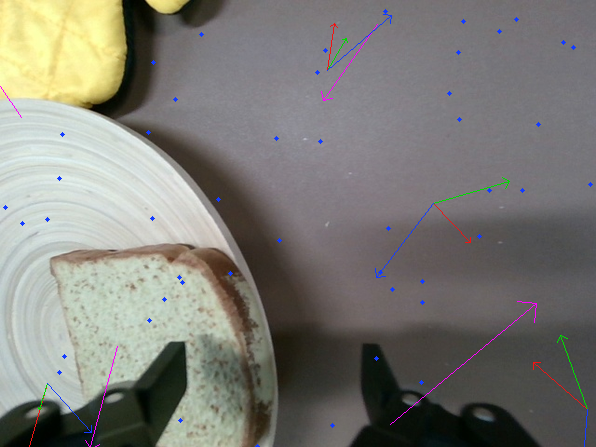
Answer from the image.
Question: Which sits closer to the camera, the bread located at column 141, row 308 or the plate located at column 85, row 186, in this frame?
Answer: The bread.

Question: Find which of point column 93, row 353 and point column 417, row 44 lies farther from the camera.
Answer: Point column 93, row 353.

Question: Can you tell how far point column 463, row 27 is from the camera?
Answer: About 168mm.

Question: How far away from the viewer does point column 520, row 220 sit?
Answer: About 170mm.

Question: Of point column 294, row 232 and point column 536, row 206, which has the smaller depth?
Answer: Point column 536, row 206.

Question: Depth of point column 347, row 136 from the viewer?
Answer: About 189mm.

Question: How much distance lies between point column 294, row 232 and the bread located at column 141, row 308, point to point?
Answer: About 89mm.

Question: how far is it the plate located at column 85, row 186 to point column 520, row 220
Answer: About 233mm.

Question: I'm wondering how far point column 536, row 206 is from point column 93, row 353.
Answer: About 249mm.

